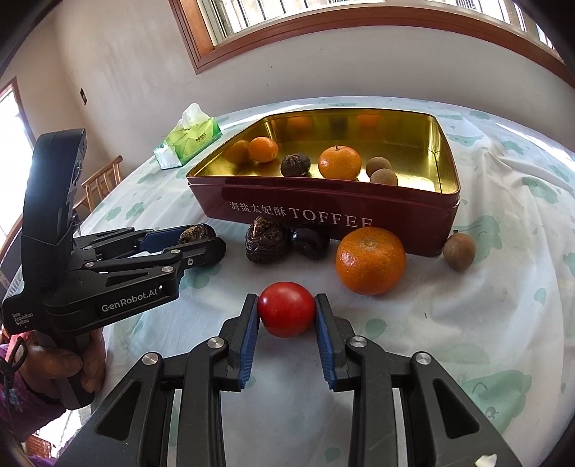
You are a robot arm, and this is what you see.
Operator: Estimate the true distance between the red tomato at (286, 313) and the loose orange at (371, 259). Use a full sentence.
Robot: As the crow flies, the red tomato at (286, 313) to the loose orange at (371, 259) is 2.0 inches.
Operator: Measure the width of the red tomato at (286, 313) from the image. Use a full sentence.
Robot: In reality, the red tomato at (286, 313) is 1.1 inches wide.
